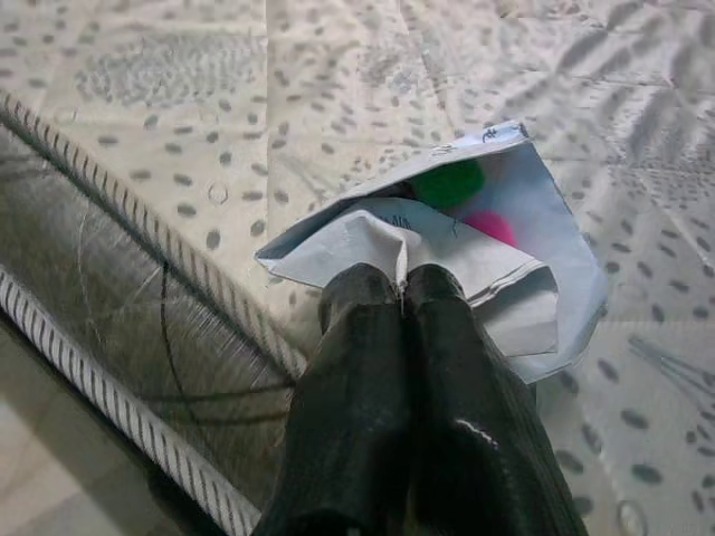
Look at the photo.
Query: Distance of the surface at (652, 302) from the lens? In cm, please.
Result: That's 17.8 centimeters.
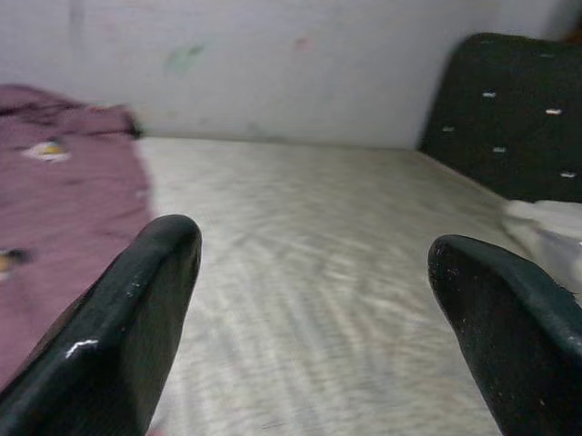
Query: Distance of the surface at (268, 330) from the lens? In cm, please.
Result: That's 57.4 centimeters.
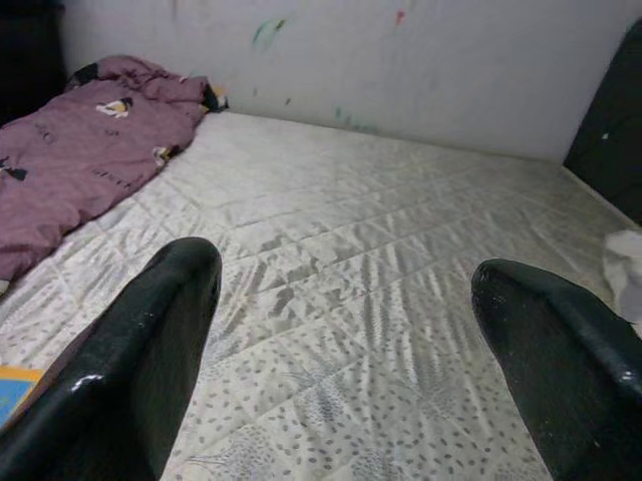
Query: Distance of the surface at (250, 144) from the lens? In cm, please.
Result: That's 114.6 centimeters.
